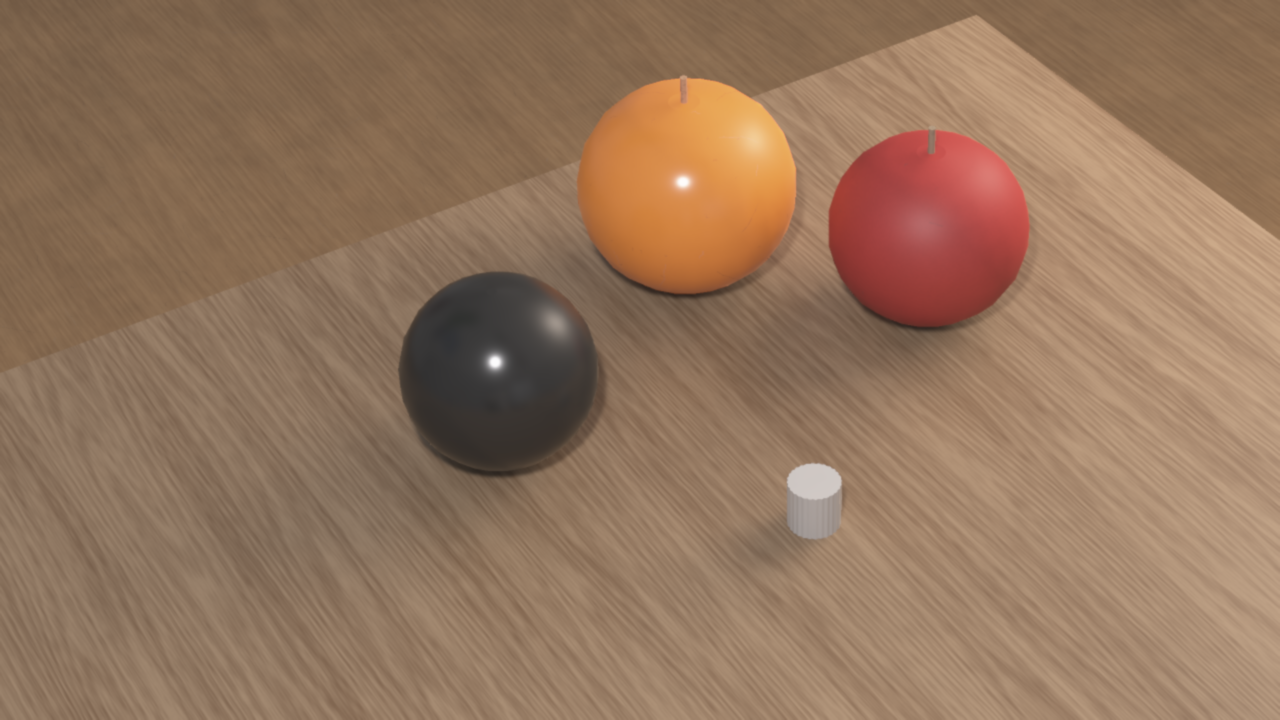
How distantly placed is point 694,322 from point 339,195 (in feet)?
4.157

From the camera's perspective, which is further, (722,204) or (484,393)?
(722,204)

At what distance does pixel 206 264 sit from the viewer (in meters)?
2.148

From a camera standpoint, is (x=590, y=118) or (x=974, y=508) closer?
(x=974, y=508)

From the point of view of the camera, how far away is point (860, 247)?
94.2cm

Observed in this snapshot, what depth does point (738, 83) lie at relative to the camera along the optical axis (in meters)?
2.321

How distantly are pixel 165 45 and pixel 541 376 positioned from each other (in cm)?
159.2

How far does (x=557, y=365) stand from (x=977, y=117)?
0.878 ft

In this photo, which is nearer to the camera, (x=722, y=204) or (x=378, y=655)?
(x=378, y=655)

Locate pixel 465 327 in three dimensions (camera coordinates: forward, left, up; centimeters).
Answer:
(88.1, 5.6, 1.1)

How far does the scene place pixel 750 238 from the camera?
958mm

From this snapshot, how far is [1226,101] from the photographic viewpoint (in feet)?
7.464

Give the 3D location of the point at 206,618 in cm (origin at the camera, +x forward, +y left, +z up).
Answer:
(87.1, 13.9, -8.3)

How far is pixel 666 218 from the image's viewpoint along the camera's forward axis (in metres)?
0.947

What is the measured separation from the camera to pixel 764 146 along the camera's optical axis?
95.8 centimetres

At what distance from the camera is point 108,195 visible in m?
2.225

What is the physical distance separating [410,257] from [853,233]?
6.92 inches
